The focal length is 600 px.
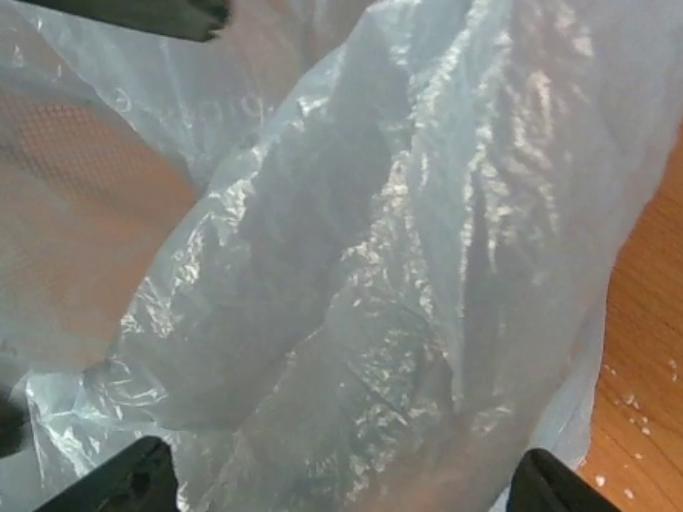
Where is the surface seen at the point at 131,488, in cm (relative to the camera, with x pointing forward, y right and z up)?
(7.7, -2.7, -3.0)

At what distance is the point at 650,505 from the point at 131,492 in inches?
11.38

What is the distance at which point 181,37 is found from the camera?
0.310ft

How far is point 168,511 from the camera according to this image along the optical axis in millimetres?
92

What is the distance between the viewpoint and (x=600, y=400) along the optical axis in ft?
1.017

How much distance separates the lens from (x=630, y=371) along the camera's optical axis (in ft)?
1.008

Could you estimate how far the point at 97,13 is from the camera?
0.099m

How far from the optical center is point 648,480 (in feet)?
0.951

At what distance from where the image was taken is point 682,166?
324 mm

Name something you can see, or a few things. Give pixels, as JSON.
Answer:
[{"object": "bag", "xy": [432, 282]}]

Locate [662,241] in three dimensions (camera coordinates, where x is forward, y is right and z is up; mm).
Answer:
(318, 171, 8)

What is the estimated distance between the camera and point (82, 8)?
100 mm
